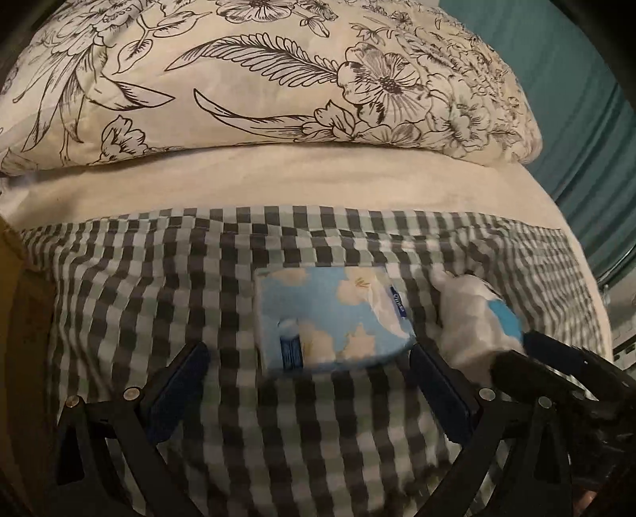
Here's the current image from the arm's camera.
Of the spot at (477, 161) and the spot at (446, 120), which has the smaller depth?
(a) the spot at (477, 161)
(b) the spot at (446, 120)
(b)
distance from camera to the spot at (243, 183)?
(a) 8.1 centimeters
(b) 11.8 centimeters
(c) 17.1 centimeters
(c)
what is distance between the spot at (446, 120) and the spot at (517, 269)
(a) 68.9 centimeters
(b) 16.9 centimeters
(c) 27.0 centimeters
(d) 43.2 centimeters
(b)
